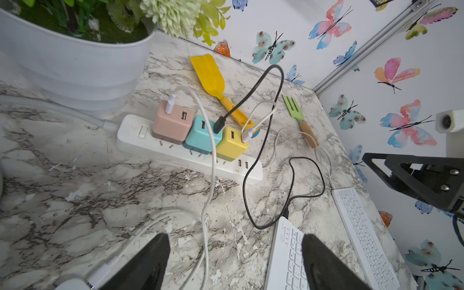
What does the arm have to do, in the gripper's frame, to bring its fingertips to the teal charger @ column 201, row 135 in inches? Use a full sentence.
Answer: Along the gripper's own axes, the teal charger @ column 201, row 135 is offset from the fingertips by 1.6 in left, 0.3 in up and 5.1 in forward.
How far does the camera sit from the black plug @ column 286, row 213 in inches? Use a full sentence.
Answer: The black plug @ column 286, row 213 sits 12.3 in from the camera.
gripper pushed 3 in where it points... still short of the white power strip @ column 175, row 153? (Y/N)
Answer: Y
how far is the black plug @ column 286, row 213 off the gripper centerline, left or right in inches? Use a full sentence.
Answer: Taken left-right from the claw, the black plug @ column 286, row 213 is located 3.9 in right.
Relative to the hand, does the white power strip @ column 175, row 153 fall on the left or right? Use a full sentence.
Answer: For alignment with the white power strip @ column 175, row 153, the direction of travel is left.
